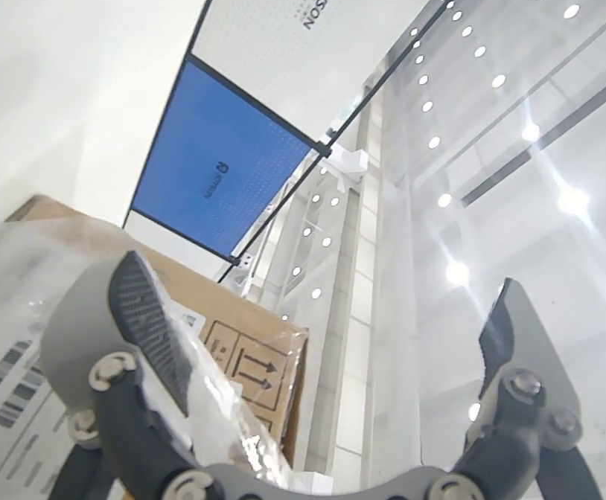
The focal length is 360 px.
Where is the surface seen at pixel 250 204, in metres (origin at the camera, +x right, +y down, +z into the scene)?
(-0.406, -0.362, 2.845)

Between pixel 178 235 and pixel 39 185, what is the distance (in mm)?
3216

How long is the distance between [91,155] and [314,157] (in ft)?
7.843

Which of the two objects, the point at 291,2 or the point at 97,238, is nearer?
the point at 97,238

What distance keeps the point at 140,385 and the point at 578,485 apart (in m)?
0.095

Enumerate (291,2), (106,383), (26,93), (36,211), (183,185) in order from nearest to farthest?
(106,383)
(26,93)
(36,211)
(291,2)
(183,185)

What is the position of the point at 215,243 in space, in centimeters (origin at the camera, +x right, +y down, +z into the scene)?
(-76.8, -5.7, 320.3)

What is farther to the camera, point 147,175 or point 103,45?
point 147,175

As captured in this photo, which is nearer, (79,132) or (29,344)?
(29,344)

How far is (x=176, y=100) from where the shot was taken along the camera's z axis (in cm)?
237.6

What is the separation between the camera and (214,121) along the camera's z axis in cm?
243.1

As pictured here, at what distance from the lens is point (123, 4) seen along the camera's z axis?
15.3cm

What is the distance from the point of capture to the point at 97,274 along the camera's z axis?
0.311ft

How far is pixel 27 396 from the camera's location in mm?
125

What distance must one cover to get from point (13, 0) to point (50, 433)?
13.6cm

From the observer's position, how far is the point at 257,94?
7.456 ft

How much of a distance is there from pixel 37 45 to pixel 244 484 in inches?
5.75

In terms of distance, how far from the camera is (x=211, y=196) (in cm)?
286.1

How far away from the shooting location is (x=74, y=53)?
5.52 inches

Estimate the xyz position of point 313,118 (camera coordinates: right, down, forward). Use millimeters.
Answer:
(73, -846, 2310)

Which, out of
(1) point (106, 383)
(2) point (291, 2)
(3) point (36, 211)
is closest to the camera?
(1) point (106, 383)

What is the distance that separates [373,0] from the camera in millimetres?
1816

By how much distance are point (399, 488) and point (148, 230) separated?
3492mm
